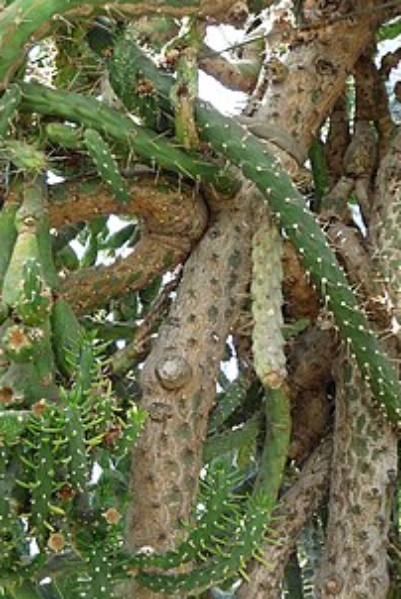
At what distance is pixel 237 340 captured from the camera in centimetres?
203

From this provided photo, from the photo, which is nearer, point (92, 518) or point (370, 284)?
point (92, 518)

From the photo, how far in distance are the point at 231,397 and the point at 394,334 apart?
0.29 m

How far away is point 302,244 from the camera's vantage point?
5.54 feet

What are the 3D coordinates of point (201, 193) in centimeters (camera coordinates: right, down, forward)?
(0, -16, 182)

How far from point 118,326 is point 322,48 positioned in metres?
0.58

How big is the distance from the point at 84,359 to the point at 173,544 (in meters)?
0.39

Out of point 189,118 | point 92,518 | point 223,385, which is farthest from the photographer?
point 223,385

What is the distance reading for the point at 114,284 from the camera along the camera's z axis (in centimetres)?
178

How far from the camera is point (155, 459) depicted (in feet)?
5.40

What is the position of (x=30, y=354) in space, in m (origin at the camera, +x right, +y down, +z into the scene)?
(-0.20, 0.06, 1.37)

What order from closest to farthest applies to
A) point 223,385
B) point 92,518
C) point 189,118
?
point 92,518 → point 189,118 → point 223,385

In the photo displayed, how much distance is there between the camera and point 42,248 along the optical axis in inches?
59.1

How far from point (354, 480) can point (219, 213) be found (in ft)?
1.58

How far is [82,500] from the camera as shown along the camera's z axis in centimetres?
135

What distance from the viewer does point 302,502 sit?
6.39 feet

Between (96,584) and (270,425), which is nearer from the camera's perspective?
(96,584)

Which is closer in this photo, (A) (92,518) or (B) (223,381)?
(A) (92,518)

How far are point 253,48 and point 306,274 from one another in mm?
556

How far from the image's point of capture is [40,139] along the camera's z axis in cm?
161

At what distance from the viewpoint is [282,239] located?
1761mm

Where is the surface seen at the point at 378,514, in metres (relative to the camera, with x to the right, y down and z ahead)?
(0.29, 0.35, 1.87)

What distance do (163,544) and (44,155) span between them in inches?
21.9
